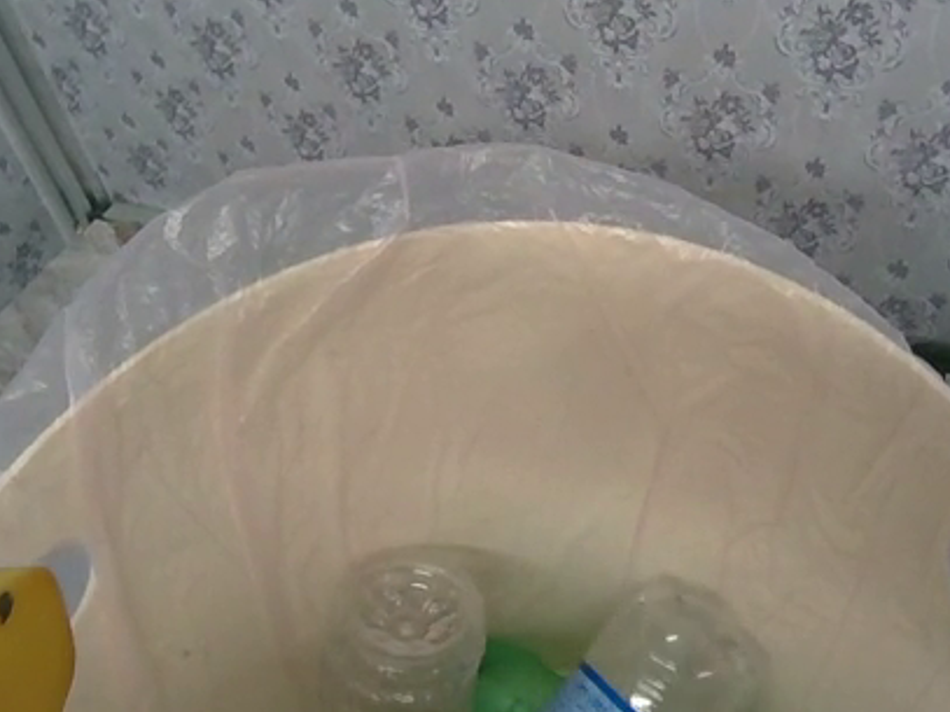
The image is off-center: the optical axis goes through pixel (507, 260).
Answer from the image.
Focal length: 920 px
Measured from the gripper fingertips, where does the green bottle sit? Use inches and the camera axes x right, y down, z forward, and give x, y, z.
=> (0.1, 5.9, 12.0)
